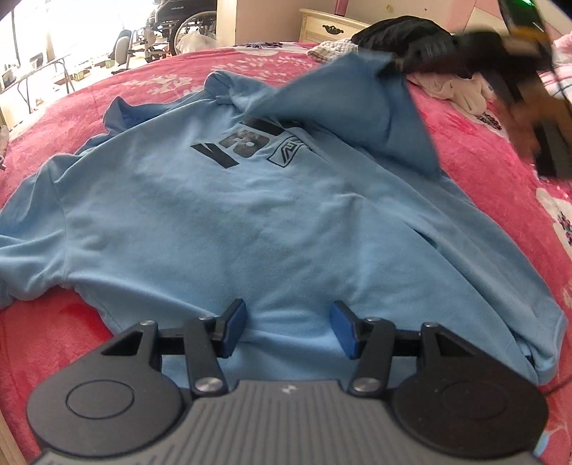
Compare the depth of the pink bed at (x=500, y=186) and pixel (x=157, y=293). Which is farther?
A) the pink bed at (x=500, y=186) B) pixel (x=157, y=293)
Answer: A)
Tell me how far into the scene pixel (x=330, y=422) sits, measured from the camera.
A) 1.3 inches B) 1.9 inches C) 2.7 inches D) 4.0 inches
Answer: B)
Need depth of pixel (x=372, y=37) from the camera.
A) 32.0 inches B) 11.8 inches C) 19.4 inches
Answer: C)
Quick one: depth of pixel (x=220, y=166)?
A) 5.3 inches B) 8.9 inches
Answer: B)
